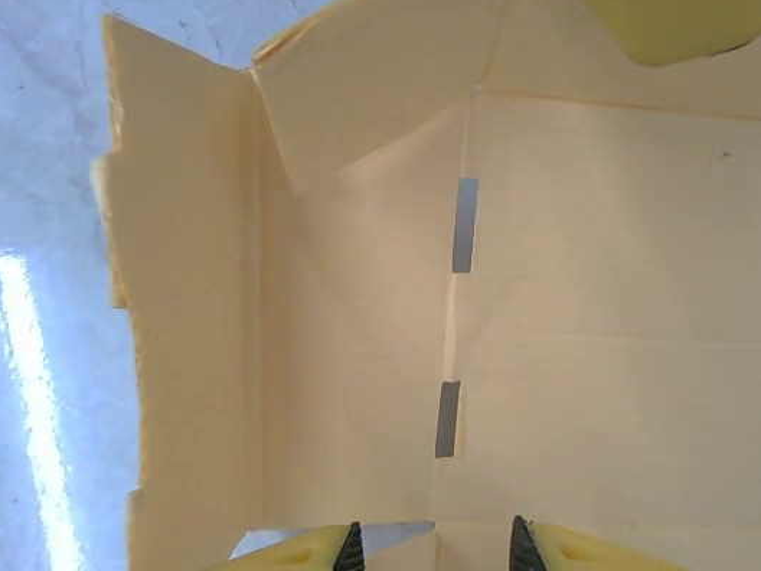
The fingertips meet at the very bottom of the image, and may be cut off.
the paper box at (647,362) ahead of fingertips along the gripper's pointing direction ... 2.6 in
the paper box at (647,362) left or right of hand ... right
